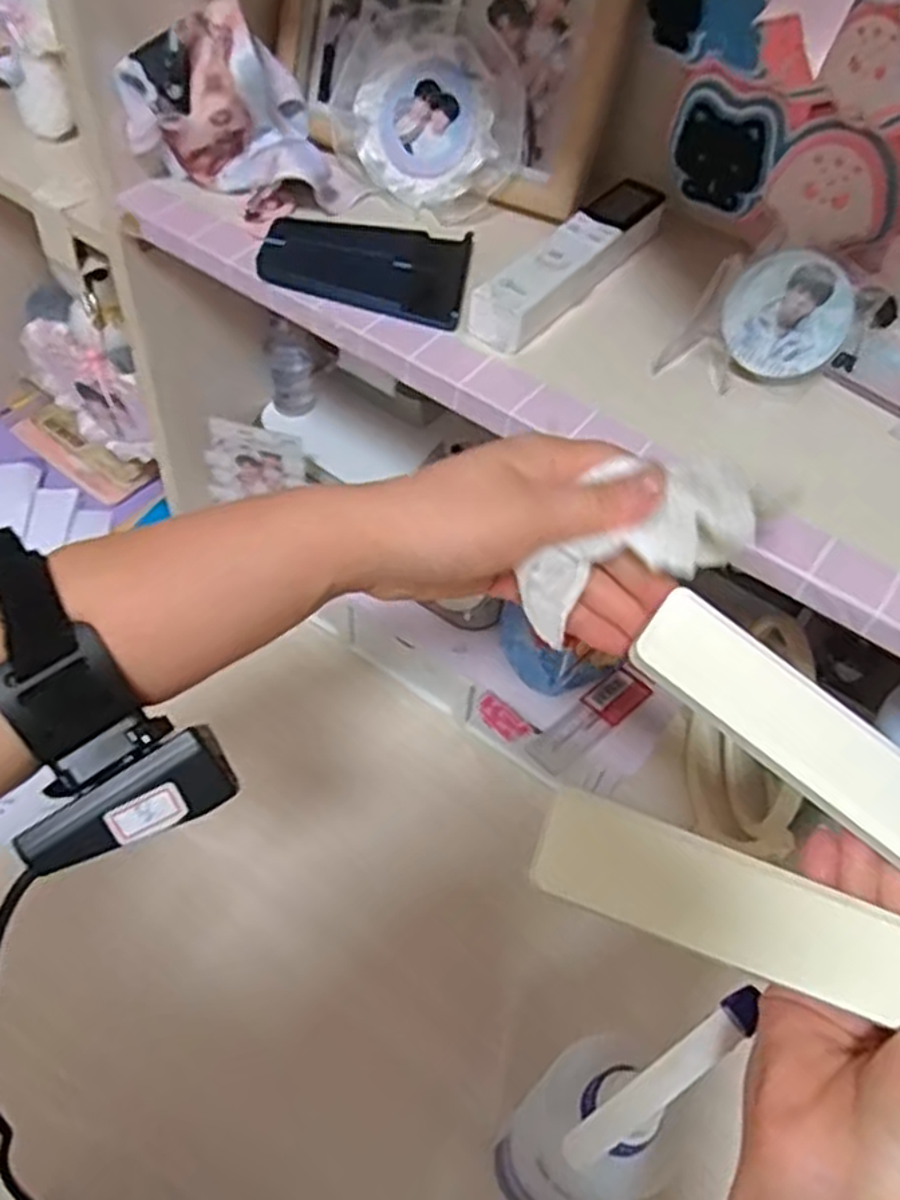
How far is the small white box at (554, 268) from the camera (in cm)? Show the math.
Edges: (473, 338), (663, 194)
Actual span: about 12.6 cm
Apparent span = sqrt((663 - 473)^2 + (338 - 194)^2) = 238 px
Focal length: about 880 px
Depth = focal length * actual span / apparent span = 880 * 12.6 / 238 = 46.6 cm
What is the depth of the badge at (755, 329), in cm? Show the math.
Edges: (653, 372), (857, 293)
Actual span: about 10.3 cm
Apparent span = sqrt((857 - 653)^2 + (372 - 293)^2) = 219 px
Depth = focal length * actual span / apparent span = 880 * 10.3 / 219 = 41.4 cm
